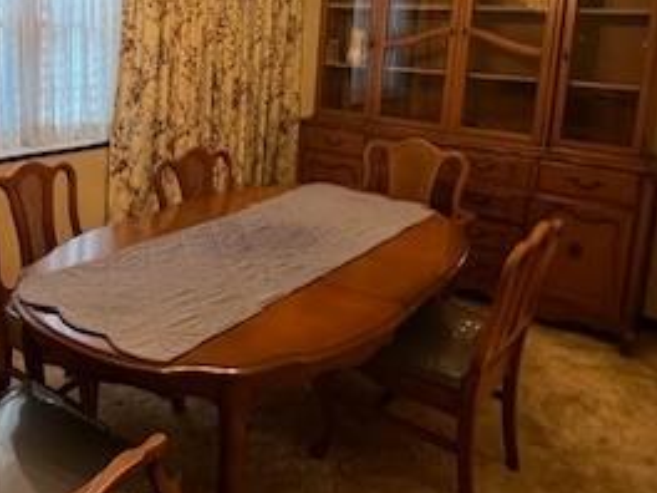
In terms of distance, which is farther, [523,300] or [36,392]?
[523,300]

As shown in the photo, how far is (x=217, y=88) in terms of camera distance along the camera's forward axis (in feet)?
12.3

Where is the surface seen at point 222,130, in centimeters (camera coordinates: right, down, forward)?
(-62, -67, 387)

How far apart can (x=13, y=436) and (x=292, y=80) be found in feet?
10.6

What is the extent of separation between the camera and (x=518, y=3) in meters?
3.49

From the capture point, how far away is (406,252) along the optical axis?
7.60ft

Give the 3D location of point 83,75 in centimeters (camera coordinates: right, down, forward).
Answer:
(-118, -81, 306)

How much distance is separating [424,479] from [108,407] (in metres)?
1.08

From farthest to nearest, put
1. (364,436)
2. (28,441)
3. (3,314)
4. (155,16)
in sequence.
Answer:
(155,16) > (364,436) > (3,314) > (28,441)

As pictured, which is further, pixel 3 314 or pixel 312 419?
pixel 312 419

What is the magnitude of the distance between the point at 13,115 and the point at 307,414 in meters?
1.74

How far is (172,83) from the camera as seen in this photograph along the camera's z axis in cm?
341

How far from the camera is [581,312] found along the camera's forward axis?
3.57 m

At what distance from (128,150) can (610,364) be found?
235 centimetres

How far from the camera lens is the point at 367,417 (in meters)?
2.74

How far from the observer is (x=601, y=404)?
305 cm

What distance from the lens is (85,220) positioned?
3264mm

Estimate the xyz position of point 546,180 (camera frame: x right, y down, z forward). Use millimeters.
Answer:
(980, -347, 3495)

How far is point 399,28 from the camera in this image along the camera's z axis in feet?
12.3

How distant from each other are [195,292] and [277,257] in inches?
14.5

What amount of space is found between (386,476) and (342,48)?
8.04ft

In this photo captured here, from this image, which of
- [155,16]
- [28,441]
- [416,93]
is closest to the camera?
[28,441]

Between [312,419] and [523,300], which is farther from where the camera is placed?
[312,419]
